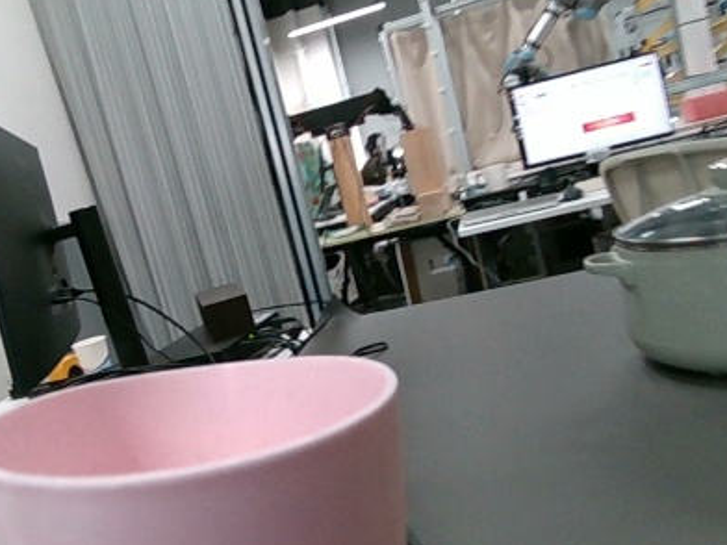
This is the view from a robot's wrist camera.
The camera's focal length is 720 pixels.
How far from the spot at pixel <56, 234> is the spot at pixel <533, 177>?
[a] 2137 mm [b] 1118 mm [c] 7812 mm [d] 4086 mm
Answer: a
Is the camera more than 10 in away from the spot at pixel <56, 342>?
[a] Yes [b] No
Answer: a
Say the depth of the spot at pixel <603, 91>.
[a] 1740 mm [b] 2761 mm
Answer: b
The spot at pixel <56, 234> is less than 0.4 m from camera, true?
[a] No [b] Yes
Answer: a
